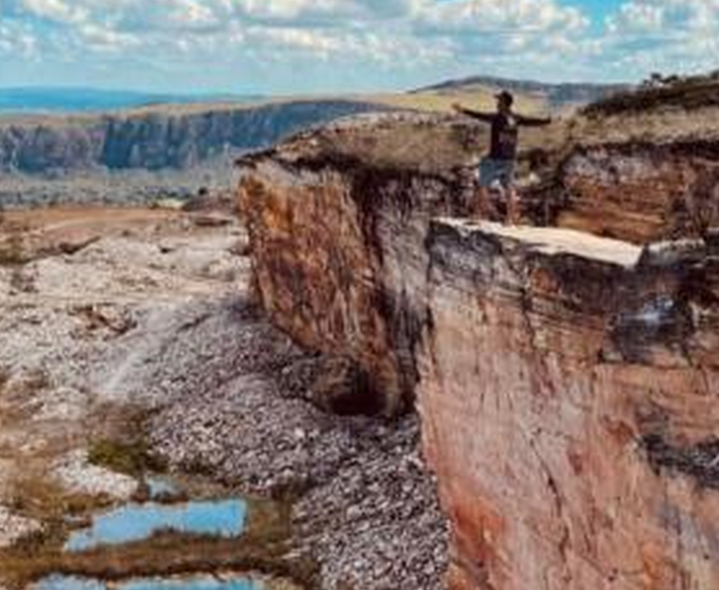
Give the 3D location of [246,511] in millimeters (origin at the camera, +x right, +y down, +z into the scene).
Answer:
(-2650, 5138, 28570)

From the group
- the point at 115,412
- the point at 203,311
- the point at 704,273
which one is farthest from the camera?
the point at 203,311

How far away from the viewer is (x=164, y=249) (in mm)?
64439

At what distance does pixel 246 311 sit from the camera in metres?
44.1

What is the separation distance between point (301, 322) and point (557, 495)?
85.0 feet

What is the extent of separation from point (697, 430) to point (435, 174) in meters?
18.2

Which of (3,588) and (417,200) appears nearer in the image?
(3,588)

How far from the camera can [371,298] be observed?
32826 millimetres

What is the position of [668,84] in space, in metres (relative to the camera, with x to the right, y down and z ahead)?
(10.41, -7.06, 36.94)

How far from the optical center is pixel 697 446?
34.5 ft

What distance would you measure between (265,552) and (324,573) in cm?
192

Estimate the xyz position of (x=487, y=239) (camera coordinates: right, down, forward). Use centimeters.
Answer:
(157, -68, 1384)

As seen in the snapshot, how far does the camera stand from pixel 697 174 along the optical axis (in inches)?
866

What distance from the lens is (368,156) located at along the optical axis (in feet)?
104

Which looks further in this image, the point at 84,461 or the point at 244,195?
the point at 244,195

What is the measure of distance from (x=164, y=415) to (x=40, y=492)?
651cm

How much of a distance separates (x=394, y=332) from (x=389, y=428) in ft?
8.68

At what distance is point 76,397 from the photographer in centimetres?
3946

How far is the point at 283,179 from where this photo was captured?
38637 mm

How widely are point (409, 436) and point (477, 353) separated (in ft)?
48.9

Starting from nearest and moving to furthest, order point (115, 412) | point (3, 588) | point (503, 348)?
1. point (503, 348)
2. point (3, 588)
3. point (115, 412)

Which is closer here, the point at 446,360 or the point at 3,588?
the point at 446,360

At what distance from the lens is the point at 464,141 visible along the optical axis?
3059 cm
